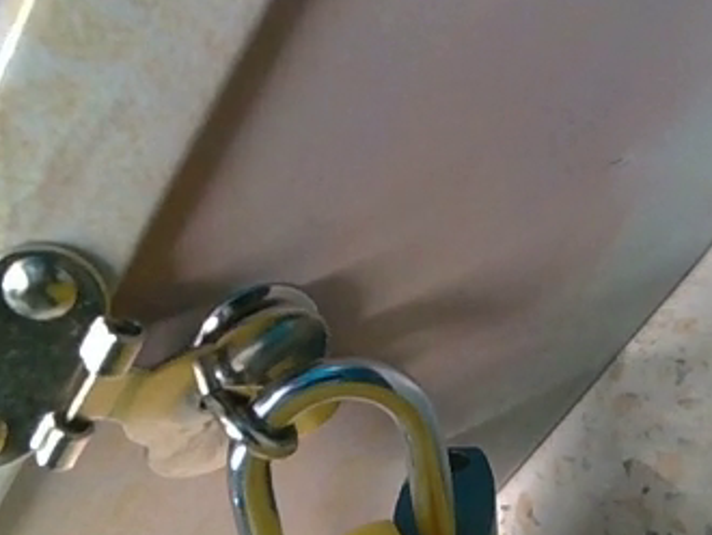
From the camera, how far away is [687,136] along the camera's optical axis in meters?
0.093

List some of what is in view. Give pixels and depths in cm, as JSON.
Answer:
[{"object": "pink tin box", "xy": [609, 7], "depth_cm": 8.0}]

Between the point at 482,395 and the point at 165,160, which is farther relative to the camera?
the point at 482,395

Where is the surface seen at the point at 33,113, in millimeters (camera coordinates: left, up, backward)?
(24, 12, -67)

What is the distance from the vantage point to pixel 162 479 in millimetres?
93

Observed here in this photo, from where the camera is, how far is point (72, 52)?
6.6 cm

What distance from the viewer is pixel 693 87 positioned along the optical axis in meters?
0.089

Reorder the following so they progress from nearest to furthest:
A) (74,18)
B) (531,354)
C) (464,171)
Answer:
(74,18)
(464,171)
(531,354)

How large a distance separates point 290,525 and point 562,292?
4.6cm

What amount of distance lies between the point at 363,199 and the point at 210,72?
2.0cm

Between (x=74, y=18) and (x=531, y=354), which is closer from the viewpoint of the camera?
(x=74, y=18)

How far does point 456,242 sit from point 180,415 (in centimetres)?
3.3

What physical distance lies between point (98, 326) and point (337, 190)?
0.025 metres

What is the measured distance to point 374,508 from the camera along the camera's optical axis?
0.388 ft

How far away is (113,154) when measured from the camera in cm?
6.9

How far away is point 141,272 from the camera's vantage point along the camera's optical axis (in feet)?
0.248

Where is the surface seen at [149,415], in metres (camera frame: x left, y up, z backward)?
(0.019, -0.014, -0.081)

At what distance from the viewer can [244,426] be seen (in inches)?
3.11
